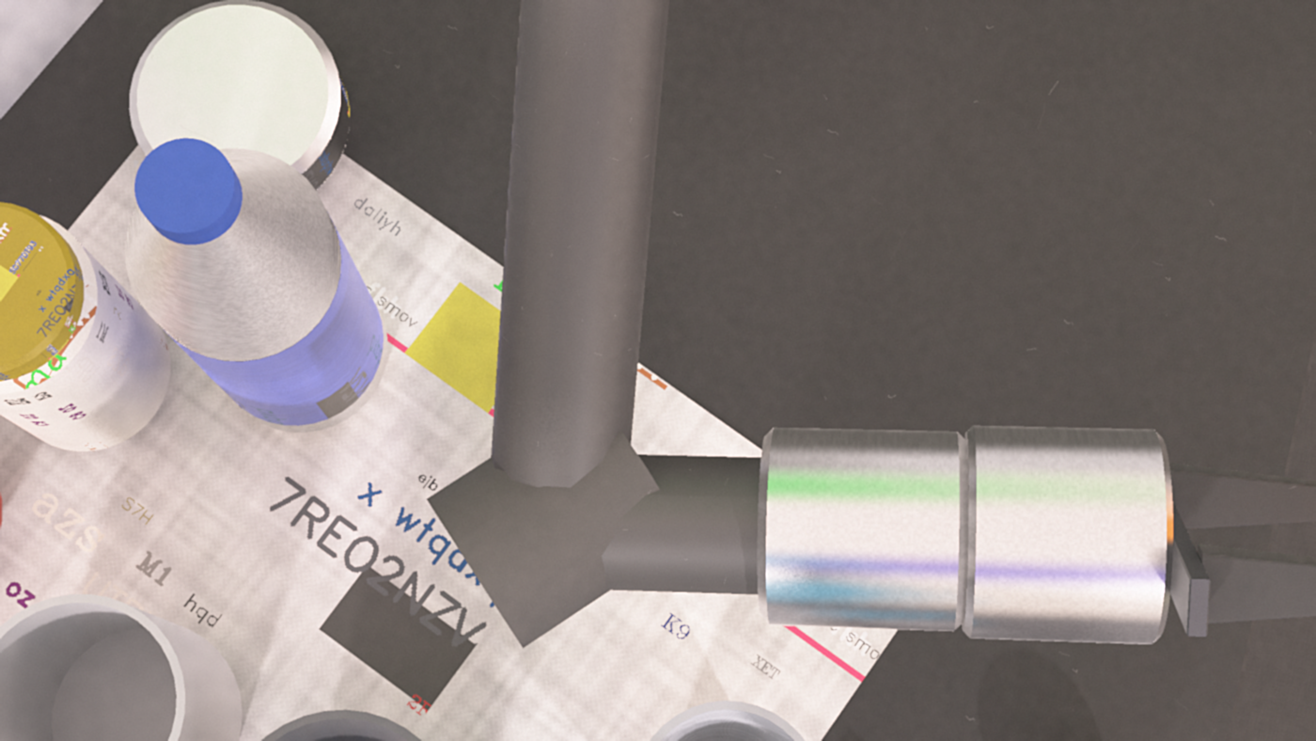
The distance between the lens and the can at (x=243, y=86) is 791 mm.
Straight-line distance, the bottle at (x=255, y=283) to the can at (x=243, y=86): 185 mm.
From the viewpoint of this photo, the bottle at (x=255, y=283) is 631 mm away.
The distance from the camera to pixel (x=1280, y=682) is 1527 mm.
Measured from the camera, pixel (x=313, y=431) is 796 mm away.
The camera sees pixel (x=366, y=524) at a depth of 788 mm.
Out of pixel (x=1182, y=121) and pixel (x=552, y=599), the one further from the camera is pixel (x=1182, y=121).
